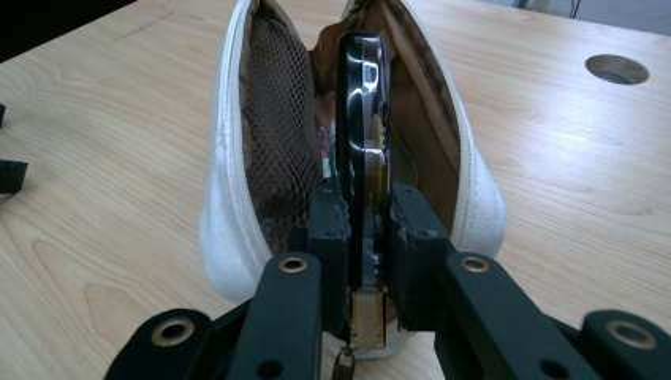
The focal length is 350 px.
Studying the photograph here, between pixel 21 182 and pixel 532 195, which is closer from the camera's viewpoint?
pixel 532 195

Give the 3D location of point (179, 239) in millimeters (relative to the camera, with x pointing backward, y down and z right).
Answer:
(-219, 32, -99)

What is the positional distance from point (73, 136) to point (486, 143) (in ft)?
1.10

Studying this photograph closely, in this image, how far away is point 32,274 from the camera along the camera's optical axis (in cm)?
20.8

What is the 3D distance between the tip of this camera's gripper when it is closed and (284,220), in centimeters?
3.0

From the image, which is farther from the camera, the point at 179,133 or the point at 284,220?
the point at 179,133

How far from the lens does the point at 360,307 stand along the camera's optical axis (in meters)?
0.09

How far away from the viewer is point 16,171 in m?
0.24

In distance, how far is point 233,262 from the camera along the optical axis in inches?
3.67

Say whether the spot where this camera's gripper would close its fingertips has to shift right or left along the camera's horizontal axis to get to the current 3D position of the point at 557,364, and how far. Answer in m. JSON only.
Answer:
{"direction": "right", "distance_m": 0.022}

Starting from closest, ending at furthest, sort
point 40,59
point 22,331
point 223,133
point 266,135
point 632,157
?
point 223,133 < point 266,135 < point 22,331 < point 632,157 < point 40,59

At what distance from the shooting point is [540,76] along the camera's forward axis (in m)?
0.31

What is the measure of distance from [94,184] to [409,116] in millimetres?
233

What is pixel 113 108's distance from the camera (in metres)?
0.31

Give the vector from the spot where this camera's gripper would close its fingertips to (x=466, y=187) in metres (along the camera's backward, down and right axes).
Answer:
(0.006, -0.007, 0.032)

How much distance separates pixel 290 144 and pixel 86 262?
0.16m

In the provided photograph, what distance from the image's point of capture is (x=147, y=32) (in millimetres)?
400

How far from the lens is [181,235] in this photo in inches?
8.70

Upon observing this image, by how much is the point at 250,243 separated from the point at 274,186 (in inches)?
1.67

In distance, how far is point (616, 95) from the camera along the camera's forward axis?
28.7cm

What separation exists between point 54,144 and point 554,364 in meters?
0.36

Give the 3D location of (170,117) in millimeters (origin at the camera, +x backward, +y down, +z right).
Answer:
(-297, -62, -143)

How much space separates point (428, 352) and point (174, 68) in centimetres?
34.0

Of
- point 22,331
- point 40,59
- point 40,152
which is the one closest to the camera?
point 22,331

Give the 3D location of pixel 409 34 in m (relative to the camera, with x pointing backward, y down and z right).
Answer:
(-0.161, -0.073, 0.035)

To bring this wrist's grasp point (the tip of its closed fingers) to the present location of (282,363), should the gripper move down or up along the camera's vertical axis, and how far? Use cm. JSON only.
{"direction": "down", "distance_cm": 1.7}
